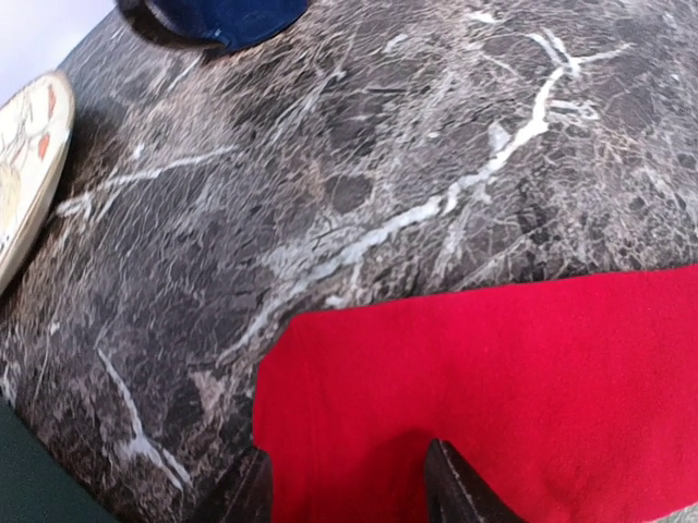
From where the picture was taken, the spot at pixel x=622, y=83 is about 4.6 in away.
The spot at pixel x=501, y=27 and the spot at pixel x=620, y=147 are 3.1 in apart.
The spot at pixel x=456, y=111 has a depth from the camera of 5.1 in.
